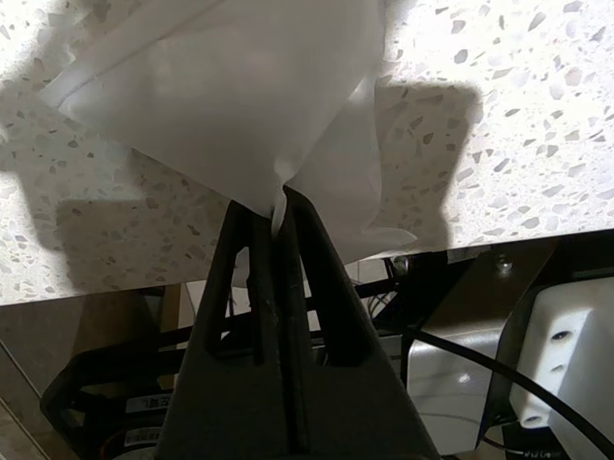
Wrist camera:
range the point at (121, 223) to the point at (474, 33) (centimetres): 9.9
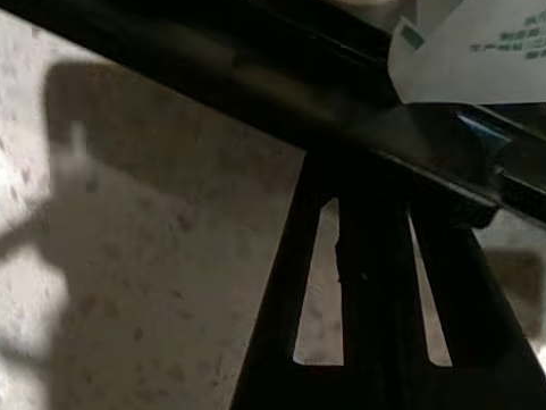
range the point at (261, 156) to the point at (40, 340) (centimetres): 6.8
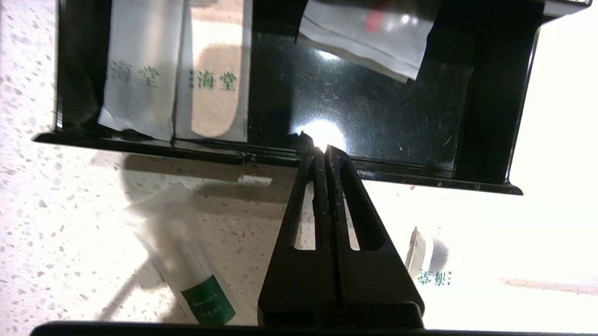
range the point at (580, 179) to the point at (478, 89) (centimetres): 9.9
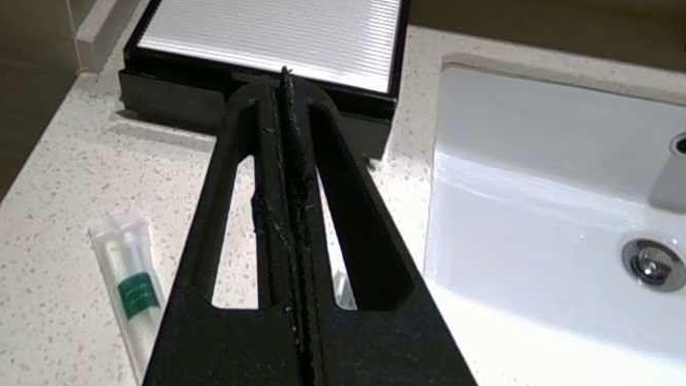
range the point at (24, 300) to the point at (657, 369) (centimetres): 49.2
